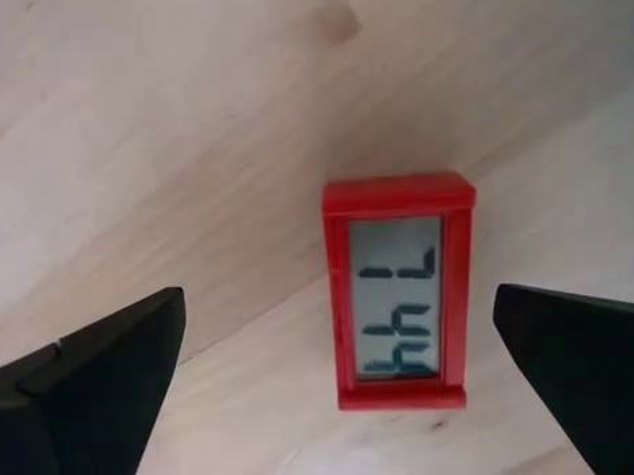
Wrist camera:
How wide is the grey display from the gripper's point of view in cm? Roughly is fine.
2 cm.
Checking: how far is the grey display from my camera right now in cm? Roughly is fine.
11 cm.
